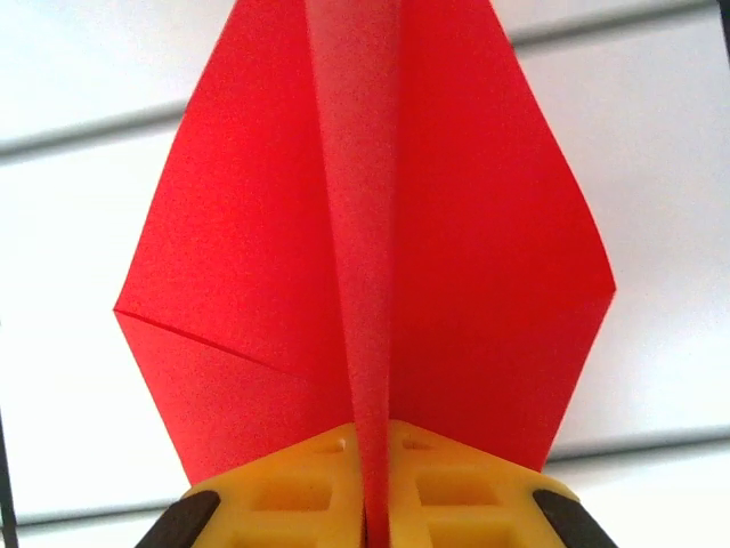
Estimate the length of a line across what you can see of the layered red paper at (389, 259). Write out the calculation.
Real size ≈ 10.1 cm
Endpoints: (161, 180), (595, 331)
Apparent size = √((595 - 161)² + (331 - 180)²) = 460 px
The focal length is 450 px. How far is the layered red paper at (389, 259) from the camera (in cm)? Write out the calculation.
Depth = focal length × real size / apparent size = 450 × 10.1 / 460 = 9.9 cm
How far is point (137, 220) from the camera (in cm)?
11.8
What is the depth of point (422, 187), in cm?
9.2
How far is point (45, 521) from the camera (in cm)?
12.0
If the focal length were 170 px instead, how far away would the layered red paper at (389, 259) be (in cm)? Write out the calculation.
Depth = focal length × real size / apparent size = 170 × 10.1 / 460 = 3.7 cm
